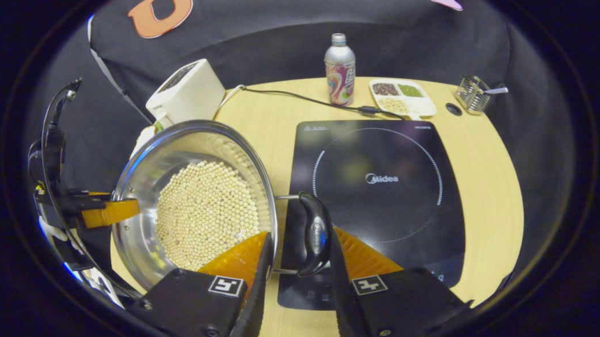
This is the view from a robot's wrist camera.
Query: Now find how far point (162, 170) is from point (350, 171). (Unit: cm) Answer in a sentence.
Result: It comes to 29.3 cm.
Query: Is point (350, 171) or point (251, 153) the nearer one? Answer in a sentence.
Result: That would be point (251, 153).
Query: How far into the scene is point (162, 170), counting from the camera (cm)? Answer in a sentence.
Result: It's 22.5 cm away.
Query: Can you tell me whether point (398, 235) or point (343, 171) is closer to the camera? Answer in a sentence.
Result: That's point (398, 235).
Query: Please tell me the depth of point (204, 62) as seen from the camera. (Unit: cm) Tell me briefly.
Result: Roughly 39.3 cm from the viewpoint.
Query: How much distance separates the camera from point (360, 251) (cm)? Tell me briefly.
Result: About 10.9 cm from the camera.
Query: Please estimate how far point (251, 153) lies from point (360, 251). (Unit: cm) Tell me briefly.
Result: Close to 13.0 cm.
